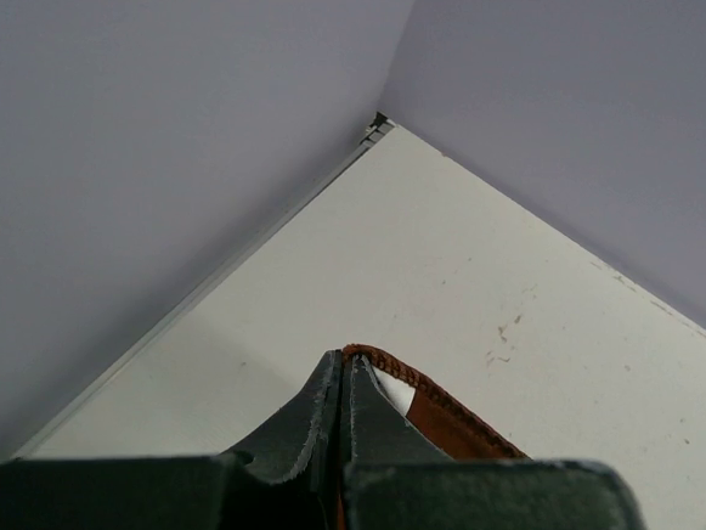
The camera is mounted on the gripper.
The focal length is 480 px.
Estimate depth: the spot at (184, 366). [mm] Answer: Approximately 468 millimeters.
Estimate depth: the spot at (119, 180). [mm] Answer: Approximately 357 millimeters.
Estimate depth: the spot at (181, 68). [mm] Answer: Approximately 345 millimeters.
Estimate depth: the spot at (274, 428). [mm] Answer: Approximately 87 millimeters.
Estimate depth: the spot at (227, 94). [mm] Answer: Approximately 410 millimeters.
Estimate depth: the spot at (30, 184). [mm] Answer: Approximately 292 millimeters.
